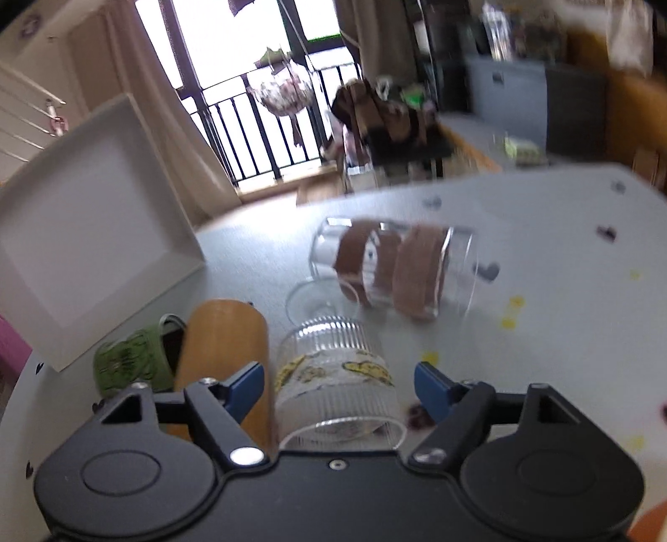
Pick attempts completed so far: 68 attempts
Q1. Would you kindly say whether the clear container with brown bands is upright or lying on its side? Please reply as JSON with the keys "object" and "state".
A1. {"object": "clear container with brown bands", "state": "lying on its side"}

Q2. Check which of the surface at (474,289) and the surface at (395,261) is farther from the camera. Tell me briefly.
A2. The surface at (474,289) is further away.

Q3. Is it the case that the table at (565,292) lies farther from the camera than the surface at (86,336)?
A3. No

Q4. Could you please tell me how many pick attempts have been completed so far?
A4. 68 attempts

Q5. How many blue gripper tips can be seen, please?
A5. There are two blue gripper tips.

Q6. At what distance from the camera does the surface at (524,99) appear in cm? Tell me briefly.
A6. 94.6 cm or so.

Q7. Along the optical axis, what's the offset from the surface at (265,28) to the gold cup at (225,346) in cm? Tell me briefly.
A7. -154.8 cm.

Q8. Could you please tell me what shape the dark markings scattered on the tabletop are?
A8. Small hearts

